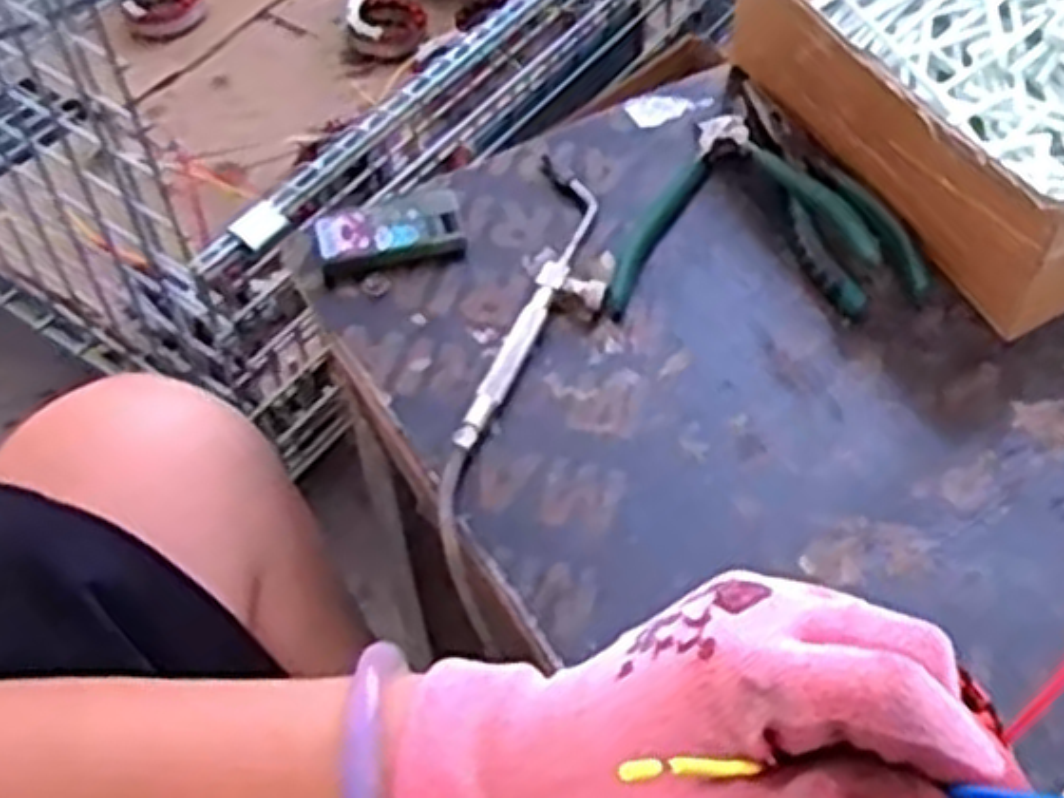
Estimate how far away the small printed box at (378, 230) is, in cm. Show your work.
Edge pixels: (314, 251), (460, 218)
True size ≈ 7.2 cm
Apparent size = √((460 − 314)² + (251 − 218)²) = 150 px
Focal length ≈ 1260 px
Depth = focal length × true size ÷ apparent size = 1260 × 7.2 ÷ 150 = 60.5 cm
